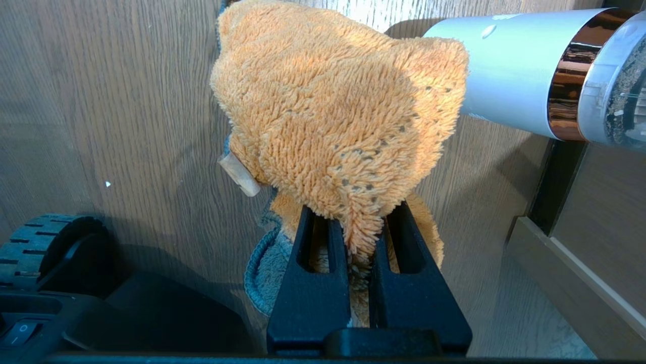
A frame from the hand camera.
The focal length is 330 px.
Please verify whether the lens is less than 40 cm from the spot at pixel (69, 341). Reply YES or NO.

YES

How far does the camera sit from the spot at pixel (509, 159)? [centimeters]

around 44.0 cm

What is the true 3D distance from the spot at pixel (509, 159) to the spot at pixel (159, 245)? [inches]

around 20.7 in

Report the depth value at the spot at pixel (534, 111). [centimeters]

around 19.5 cm

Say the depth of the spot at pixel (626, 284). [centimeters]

around 31.2 cm

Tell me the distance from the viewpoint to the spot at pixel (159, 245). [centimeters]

around 48.3 cm

